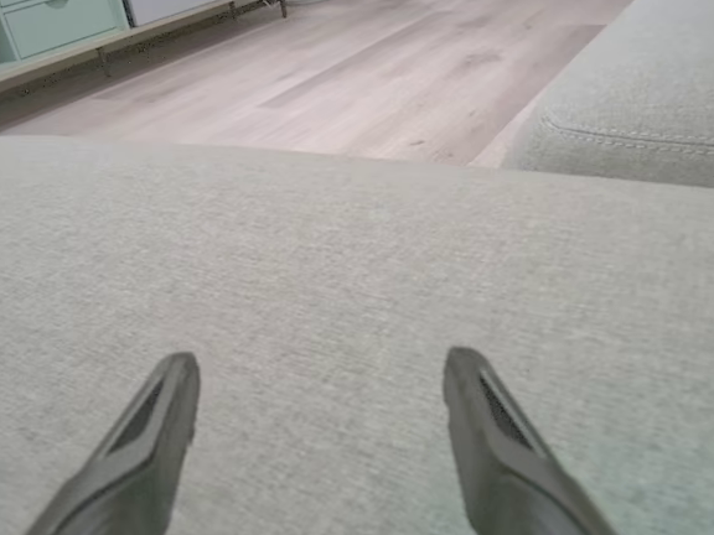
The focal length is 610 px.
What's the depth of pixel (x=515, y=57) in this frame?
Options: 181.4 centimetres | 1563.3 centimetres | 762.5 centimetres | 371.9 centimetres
181.4 centimetres
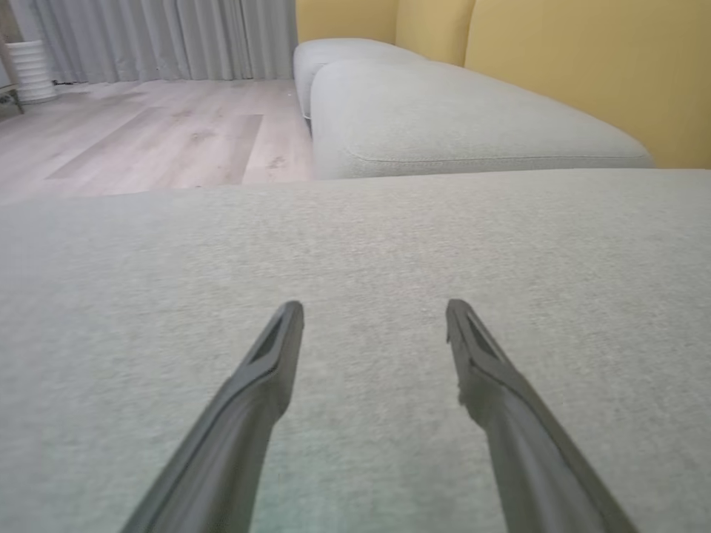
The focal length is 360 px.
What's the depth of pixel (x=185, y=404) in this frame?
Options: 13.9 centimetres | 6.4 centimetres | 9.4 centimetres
13.9 centimetres
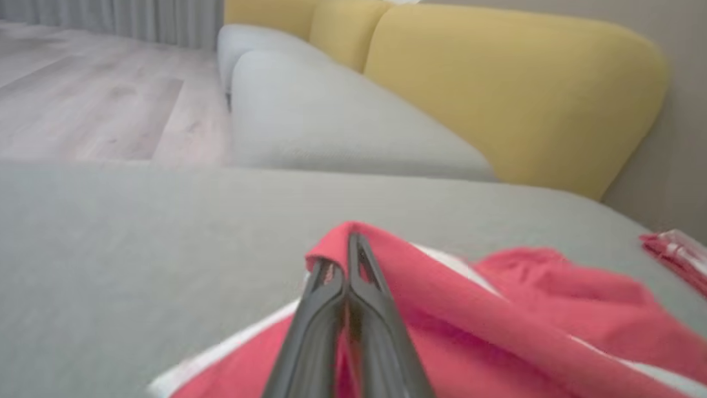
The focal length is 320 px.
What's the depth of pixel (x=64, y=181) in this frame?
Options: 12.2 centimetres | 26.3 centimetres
26.3 centimetres
